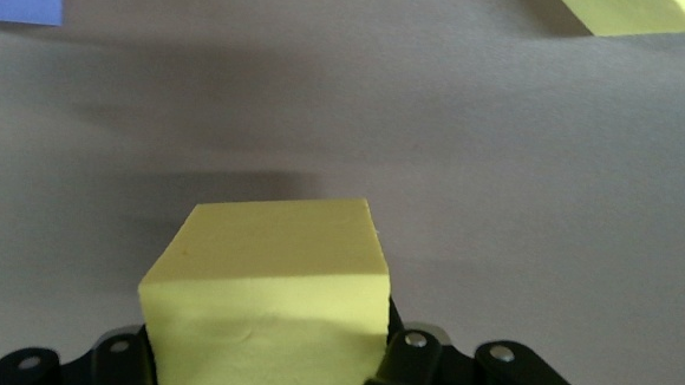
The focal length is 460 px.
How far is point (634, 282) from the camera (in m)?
0.215
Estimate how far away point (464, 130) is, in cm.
20.8
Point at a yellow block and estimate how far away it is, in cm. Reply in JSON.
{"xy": [266, 295], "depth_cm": 11.0}
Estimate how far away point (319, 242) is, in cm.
12.9
